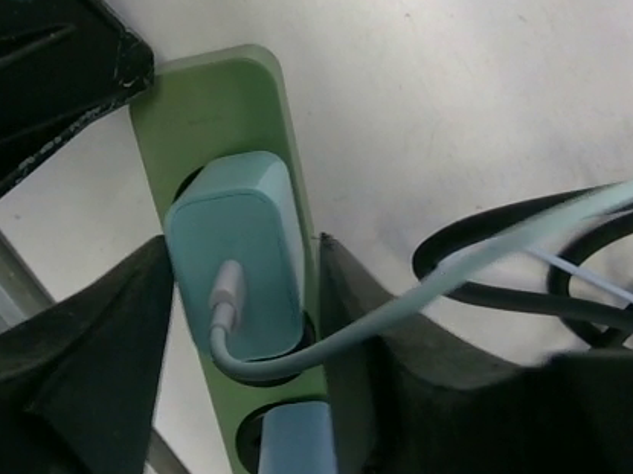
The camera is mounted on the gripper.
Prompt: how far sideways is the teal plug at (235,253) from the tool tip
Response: left 0.2 cm

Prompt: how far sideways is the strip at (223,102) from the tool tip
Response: left 0.7 cm

